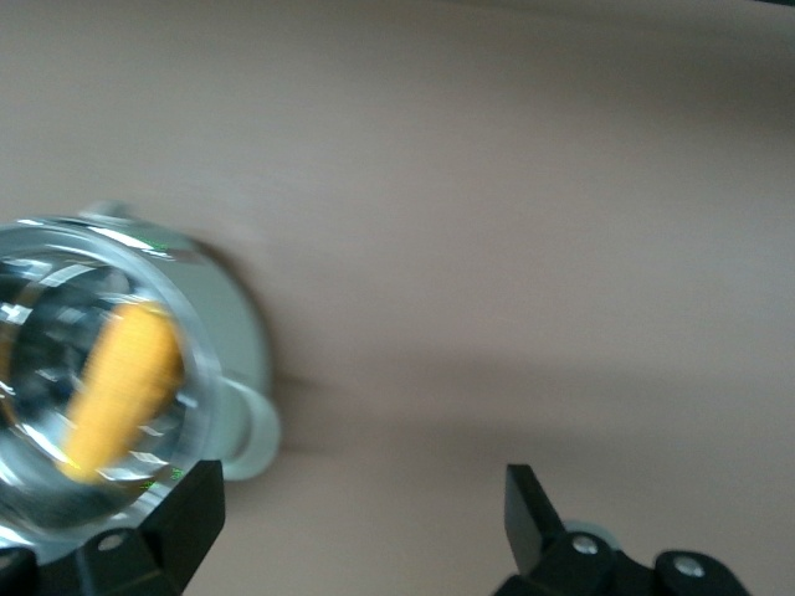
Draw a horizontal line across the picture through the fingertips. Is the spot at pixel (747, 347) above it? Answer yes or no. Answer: Yes.
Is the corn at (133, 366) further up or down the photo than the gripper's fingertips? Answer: Up.
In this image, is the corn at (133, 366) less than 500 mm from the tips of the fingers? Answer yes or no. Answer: Yes.
